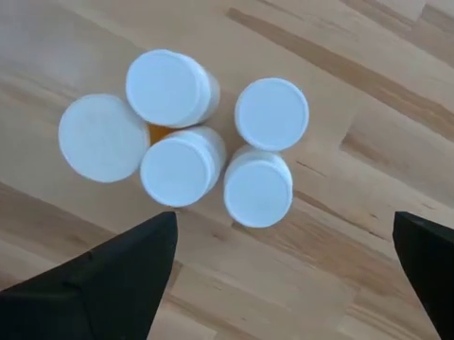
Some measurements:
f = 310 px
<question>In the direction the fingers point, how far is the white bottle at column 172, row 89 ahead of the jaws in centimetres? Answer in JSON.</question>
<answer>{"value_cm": 5.6}</answer>
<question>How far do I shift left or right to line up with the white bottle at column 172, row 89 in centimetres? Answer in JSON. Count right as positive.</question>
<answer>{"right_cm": -5.3}</answer>
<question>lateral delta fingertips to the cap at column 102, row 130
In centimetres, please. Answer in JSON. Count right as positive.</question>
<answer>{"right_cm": -9.1}</answer>
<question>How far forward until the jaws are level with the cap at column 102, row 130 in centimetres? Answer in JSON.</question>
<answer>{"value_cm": 5.5}</answer>
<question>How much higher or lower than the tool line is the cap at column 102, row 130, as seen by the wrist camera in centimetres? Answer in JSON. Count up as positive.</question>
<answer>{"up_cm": 2.0}</answer>
